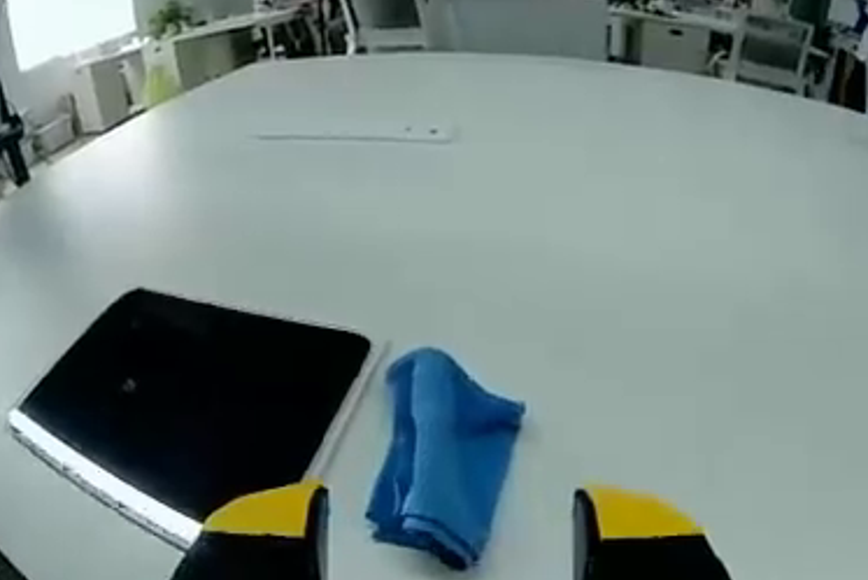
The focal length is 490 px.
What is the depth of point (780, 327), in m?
0.276
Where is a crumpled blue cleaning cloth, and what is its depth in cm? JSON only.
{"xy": [445, 448], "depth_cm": 19.8}
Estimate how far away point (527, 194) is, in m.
0.456
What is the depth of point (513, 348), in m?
0.288
